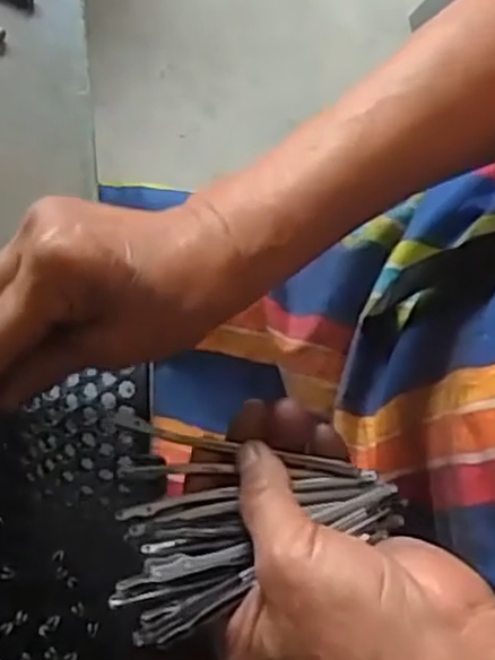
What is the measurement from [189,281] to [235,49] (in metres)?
1.007

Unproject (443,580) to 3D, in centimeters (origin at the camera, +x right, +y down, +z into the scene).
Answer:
(6.5, 8.3, 29.2)

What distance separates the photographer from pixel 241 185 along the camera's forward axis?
1.120 ft

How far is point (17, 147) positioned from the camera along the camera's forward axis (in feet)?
1.690

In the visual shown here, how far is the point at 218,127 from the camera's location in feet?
3.902

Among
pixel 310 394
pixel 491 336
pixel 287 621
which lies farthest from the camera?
pixel 310 394

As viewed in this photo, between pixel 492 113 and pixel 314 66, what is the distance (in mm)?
951

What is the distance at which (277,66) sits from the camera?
1.227 meters

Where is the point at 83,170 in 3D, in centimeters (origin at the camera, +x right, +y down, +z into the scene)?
(-11.0, -10.7, 52.3)

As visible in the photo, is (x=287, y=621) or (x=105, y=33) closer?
(x=287, y=621)

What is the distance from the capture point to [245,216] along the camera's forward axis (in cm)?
32.7

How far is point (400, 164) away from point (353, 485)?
0.134 metres

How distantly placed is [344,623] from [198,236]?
14.8 centimetres

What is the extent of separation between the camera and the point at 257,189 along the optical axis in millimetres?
338

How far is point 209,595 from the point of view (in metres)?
0.306

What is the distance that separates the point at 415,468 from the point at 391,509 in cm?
3.5

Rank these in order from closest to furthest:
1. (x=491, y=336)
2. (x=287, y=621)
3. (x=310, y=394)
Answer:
(x=287, y=621), (x=491, y=336), (x=310, y=394)

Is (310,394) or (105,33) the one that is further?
(105,33)

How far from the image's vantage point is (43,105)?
0.529 metres

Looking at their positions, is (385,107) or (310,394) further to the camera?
(310,394)

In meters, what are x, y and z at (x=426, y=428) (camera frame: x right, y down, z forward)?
(0.075, 0.040, 0.356)

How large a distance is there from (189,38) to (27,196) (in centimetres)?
78.6

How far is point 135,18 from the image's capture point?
1203 mm
